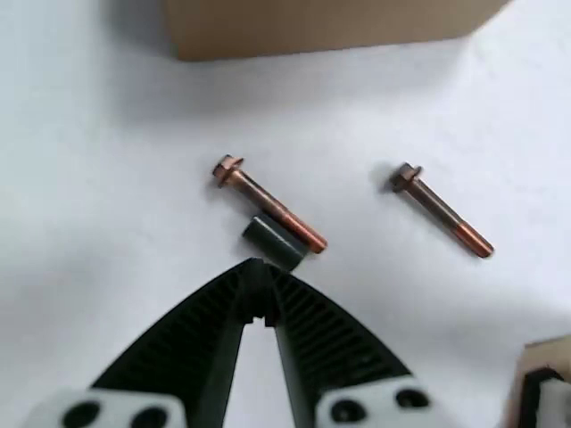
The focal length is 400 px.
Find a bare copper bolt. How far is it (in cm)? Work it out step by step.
Position in the image: (405, 178)
Opposite edges: (398, 169), (486, 257)
Apparent span = √((486 − 398)² + (257 − 169)²) = 124 px
True span ≈ 7.2 cm
Distance from the camera = focal length × true span ÷ apparent span = 400 × 7.2 ÷ 124 = 23.2 cm
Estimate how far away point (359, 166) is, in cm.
24.3
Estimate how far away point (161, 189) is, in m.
0.228
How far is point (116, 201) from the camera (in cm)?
22.5
